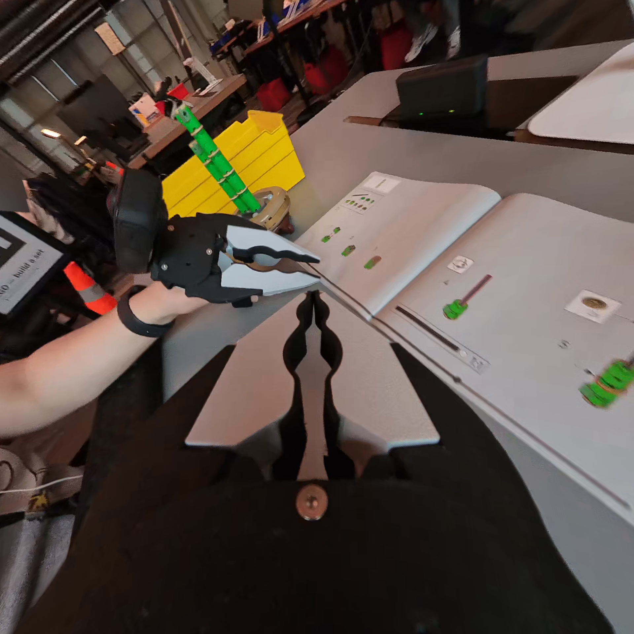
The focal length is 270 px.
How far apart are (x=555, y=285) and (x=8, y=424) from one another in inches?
22.74

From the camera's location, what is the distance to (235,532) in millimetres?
46

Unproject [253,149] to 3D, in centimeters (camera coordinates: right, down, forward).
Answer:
(-10.1, -26.7, 42.3)

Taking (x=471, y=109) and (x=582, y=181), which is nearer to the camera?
(x=582, y=181)

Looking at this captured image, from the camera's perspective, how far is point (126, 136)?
3.727 meters

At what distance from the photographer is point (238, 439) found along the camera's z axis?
65 millimetres

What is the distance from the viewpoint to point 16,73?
14.844 ft

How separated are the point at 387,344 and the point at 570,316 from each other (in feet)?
0.541

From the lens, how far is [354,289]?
10.89 inches

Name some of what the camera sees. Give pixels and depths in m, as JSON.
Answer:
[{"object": "orange cone", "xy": [89, 291], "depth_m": 1.113}, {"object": "yellow bin", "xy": [261, 154], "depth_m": 0.433}, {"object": "white tray", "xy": [590, 109], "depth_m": 0.264}]

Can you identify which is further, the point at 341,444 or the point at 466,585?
the point at 341,444

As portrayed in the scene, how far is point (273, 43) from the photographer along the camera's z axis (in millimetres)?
3338

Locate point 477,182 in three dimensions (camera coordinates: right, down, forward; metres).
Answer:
(0.171, -0.144, 0.284)

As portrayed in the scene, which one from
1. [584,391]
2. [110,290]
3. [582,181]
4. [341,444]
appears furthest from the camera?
[110,290]

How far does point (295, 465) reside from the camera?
0.676 ft

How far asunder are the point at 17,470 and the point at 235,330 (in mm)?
281

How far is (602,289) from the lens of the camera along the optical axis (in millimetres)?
177

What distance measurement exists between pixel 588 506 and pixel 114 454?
374 millimetres
